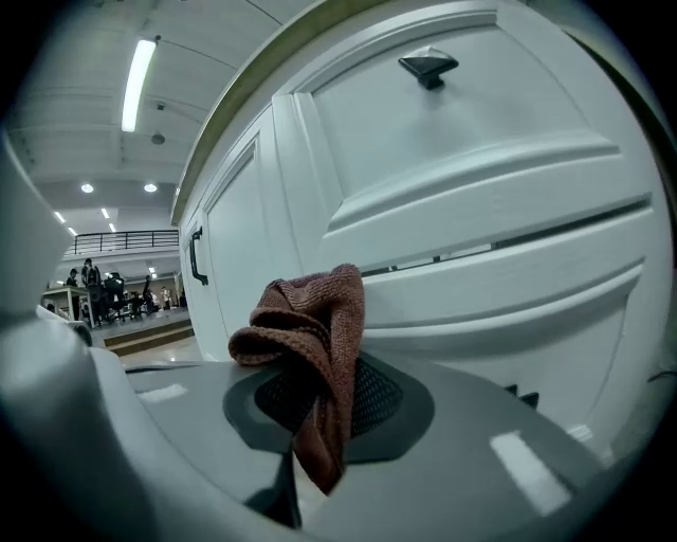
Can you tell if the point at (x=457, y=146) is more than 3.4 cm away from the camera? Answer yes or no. Yes.
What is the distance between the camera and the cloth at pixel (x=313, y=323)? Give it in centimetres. 8.5
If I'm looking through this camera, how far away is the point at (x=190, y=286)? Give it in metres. 0.385
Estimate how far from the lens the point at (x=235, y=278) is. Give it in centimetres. 21.2
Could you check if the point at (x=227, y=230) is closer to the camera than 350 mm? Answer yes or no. Yes.
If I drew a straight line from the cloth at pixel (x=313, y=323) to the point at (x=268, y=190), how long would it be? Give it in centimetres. 13.8
